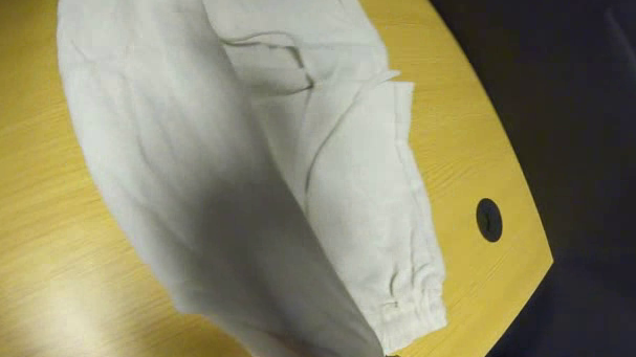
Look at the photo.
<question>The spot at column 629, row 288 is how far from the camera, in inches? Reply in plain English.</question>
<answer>Along the camera's viewing axis, the spot at column 629, row 288 is 10.7 in out.</answer>
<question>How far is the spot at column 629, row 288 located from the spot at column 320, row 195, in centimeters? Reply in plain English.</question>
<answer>The straight-line distance between the spot at column 629, row 288 and the spot at column 320, row 195 is 42.3 cm.</answer>
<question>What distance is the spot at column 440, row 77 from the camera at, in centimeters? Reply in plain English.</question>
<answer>Seen from the camera, the spot at column 440, row 77 lies at a depth of 39.0 cm.</answer>
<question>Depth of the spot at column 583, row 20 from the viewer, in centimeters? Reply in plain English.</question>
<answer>In camera coordinates, the spot at column 583, row 20 has a depth of 24.6 cm.</answer>
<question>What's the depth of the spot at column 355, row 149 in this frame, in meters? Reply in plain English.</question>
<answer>In this image, the depth of the spot at column 355, row 149 is roughly 0.277 m.</answer>
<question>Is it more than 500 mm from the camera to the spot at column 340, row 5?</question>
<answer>nope</answer>
